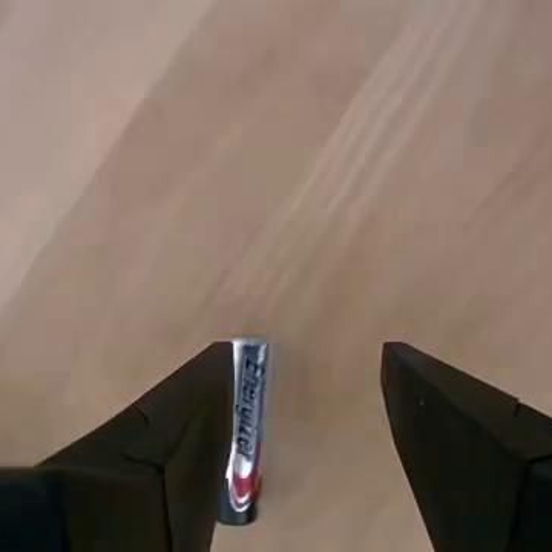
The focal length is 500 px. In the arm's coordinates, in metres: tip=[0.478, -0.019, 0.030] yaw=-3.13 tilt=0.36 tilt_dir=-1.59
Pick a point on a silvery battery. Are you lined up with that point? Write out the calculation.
Silvery battery: pixel (252, 350)
Going straight down, the gripper lands at: (307, 350)
Gap right in the image ~ -0.015 m
Gap up in the image ~ 0.000 m
Image right, in the arm's axes = (cos(yaw), sin(yaw)) = (cos(-3.13), sin(-3.13)) = (-1.000, -0.012)
Image up, in the arm's axes = (-sin(yaw), cos(yaw)) = (0.012, -1.000)
Move = gap right * image right + gap up * image up = -0.015 * (-1.000, -0.012) + 0.000 * (0.012, -1.000) = (0.015, 0.000) m
Goal = tip + move = (0.478, -0.019) + (0.015, 0.000) = (0.493, -0.019) m
Length of the move = sqrt(0.015**2 + 0.000**2) = 0.015 m
Lined up (within 0.02 m)? 0.015 < 0.02, so yes
